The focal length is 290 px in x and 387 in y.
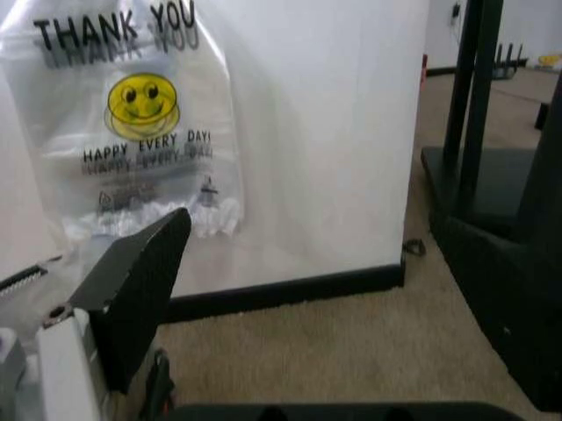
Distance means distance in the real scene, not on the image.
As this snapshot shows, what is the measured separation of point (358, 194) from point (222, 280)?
323mm

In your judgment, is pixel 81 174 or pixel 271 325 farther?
pixel 271 325

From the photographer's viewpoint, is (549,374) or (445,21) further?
(445,21)

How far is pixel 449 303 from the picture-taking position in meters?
0.633

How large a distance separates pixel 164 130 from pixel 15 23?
0.209 m

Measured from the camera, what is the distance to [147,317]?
0.283ft

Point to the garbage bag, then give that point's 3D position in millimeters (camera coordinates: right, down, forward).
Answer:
(124, 122), at (-251, -109, 459)

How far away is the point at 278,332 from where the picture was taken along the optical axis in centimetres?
61.1

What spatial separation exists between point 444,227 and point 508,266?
0.099ft

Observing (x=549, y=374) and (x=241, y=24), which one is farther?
(x=241, y=24)

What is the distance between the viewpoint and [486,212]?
2.512 feet

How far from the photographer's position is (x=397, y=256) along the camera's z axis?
657mm

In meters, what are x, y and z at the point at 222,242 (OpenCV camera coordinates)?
(-0.118, 0.048, 0.596)

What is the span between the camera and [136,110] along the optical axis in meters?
0.459

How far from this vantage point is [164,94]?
1.512ft

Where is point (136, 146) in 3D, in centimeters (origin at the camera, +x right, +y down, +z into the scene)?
(-23.7, -8.1, 47.1)

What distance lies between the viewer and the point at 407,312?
0.626m

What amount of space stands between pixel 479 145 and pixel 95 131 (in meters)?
0.963
